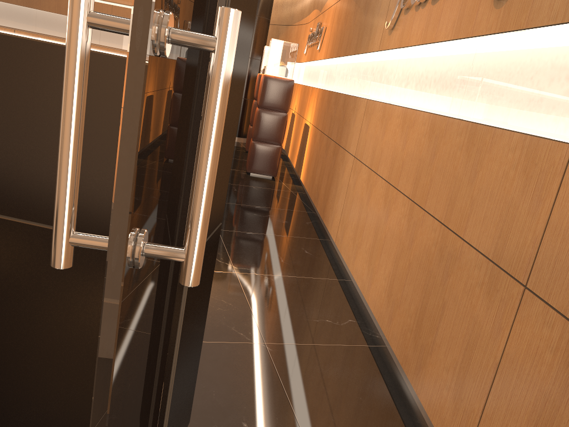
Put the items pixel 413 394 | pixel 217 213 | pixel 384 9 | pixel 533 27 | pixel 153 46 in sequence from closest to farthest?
pixel 153 46
pixel 217 213
pixel 533 27
pixel 413 394
pixel 384 9

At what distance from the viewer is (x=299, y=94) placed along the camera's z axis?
922 centimetres

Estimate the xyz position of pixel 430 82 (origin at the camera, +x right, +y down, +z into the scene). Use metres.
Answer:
(0.87, -0.78, 2.95)

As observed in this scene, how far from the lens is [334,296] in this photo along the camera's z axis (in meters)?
3.71

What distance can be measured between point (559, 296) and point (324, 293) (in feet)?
7.39

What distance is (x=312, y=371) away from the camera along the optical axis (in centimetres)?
267

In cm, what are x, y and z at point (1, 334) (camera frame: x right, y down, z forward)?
(-89, 38, 156)

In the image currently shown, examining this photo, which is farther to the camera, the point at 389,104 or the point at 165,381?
the point at 389,104

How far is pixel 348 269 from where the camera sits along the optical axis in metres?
4.25

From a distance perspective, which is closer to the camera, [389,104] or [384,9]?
[389,104]

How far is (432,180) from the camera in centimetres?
269

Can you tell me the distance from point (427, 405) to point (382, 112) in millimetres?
2227

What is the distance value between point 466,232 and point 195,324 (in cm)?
128

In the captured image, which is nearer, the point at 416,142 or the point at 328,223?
the point at 416,142

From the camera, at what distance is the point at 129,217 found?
0.50 metres

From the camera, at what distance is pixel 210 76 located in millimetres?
531

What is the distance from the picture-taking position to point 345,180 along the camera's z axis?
4.62m

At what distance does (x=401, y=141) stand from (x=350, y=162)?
4.22ft

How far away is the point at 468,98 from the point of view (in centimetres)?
243

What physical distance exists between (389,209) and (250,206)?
2688 millimetres

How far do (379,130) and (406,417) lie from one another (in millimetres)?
2145

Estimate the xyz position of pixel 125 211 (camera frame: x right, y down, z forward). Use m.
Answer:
(-0.16, 0.00, 0.50)

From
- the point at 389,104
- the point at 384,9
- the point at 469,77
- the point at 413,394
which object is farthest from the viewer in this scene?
the point at 384,9
